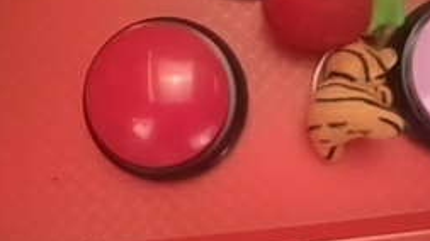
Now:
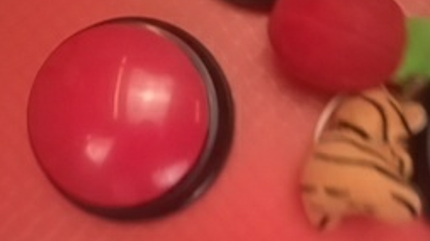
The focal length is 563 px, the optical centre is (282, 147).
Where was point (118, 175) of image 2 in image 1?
[162, 146]
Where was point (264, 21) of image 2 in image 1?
[257, 4]
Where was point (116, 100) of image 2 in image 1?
[150, 87]
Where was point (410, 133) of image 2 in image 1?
[386, 70]
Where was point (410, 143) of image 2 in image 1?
[387, 78]
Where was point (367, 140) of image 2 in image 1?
[354, 81]
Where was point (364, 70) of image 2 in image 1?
[343, 29]
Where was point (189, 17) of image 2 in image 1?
[196, 11]
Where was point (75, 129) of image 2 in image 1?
[123, 115]
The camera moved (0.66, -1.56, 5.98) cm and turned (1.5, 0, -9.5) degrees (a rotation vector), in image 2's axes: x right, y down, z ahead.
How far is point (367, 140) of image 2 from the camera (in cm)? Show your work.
Match in image 1: (354, 81)
Lens distortion: small
With the camera's turn undone = (354, 81) rotated by (-1.5, 0, 9.5) degrees = (362, 109)
Parallax in y = 109 - 140 = -31 px
Pixels from centre = 109 - 147 = -38 px
Depth = (focal length * move down - pixels from centre * move ahead) / parallax = (563 * (-1.56) - (-38) * 5.98) / (-31) = (-878.28 - (-227.24)) / (-31) = -651.04 / (-31) = 21.0 cm
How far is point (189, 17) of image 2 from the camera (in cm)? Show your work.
Match in image 1: (196, 11)
Lens distortion: small
With the camera's turn undone = (196, 11) rotated by (-1.5, 0, 9.5) degrees = (219, 14)
Parallax in x = 219 - 189 = 30 px
Pixels from centre = 219 - 282 = -63 px
Depth = (focal length * move right - pixels from centre * move ahead) / parallax = (563 * 0.66 - (-63) * 5.98) / 30 = (371.58 - (-376.74)) / 30 = 748.32 / 30 = 24.9 cm
